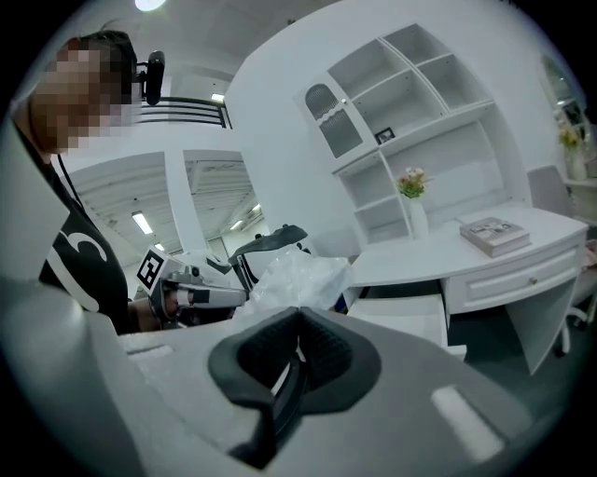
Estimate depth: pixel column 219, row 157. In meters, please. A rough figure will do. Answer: 1.6 meters
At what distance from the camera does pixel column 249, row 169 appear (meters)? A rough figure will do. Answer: 1.7 meters
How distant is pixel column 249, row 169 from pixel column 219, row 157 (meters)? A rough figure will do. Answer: 0.5 meters
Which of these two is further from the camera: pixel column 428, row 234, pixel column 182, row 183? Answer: pixel column 182, row 183
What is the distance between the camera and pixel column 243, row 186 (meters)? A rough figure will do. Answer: 3.3 meters
